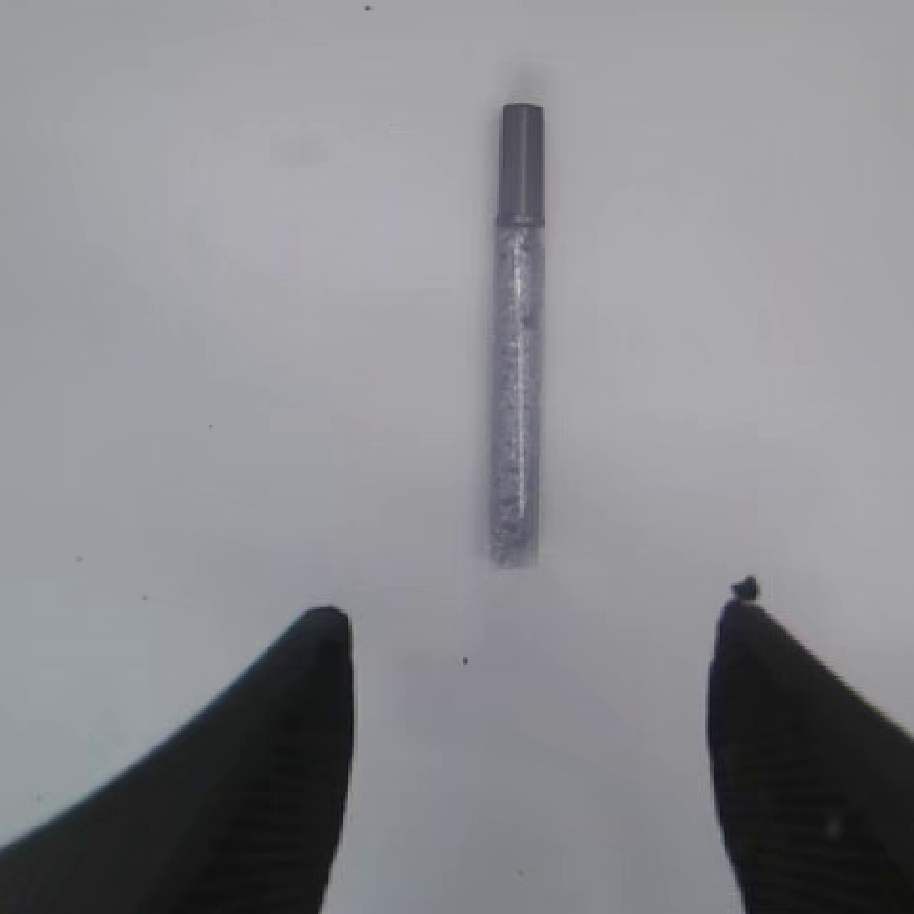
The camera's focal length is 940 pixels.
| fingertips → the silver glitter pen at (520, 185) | 6.7 inches |
